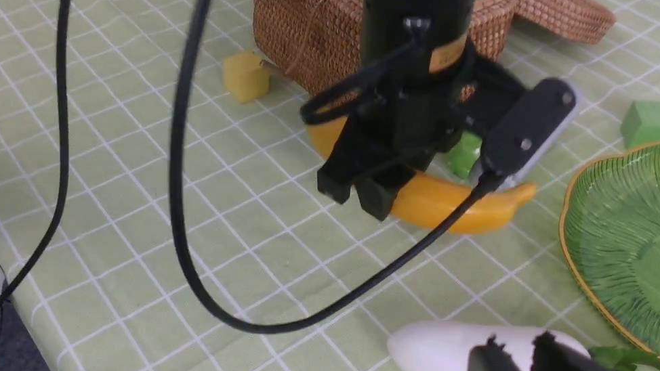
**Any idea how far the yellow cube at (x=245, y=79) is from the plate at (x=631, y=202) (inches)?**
about 14.9in

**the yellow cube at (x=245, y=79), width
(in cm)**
about 4.7cm

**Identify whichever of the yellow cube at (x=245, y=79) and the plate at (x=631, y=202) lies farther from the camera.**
the yellow cube

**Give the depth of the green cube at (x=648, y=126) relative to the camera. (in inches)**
about 22.5in

